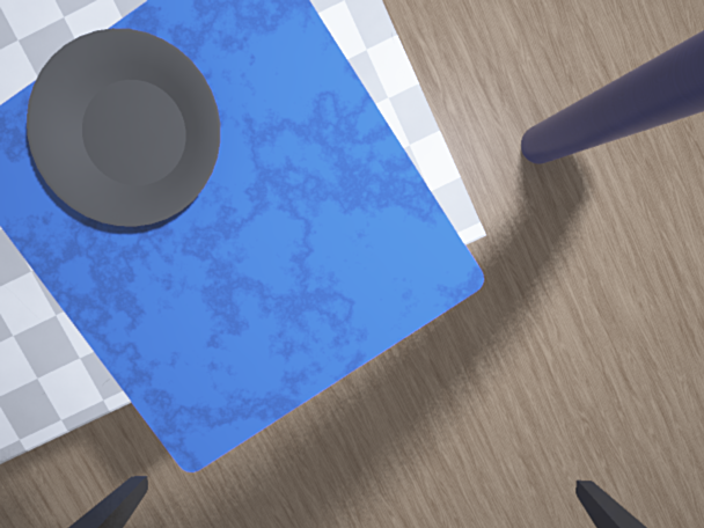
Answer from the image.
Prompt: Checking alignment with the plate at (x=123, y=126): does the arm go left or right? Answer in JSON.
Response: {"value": "left"}

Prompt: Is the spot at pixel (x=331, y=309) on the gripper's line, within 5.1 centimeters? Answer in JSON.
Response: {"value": true}

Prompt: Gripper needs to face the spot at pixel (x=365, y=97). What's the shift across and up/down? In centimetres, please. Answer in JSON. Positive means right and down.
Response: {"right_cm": 0.0, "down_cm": -15.3}

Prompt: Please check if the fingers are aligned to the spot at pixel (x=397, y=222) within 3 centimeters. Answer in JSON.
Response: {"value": false}

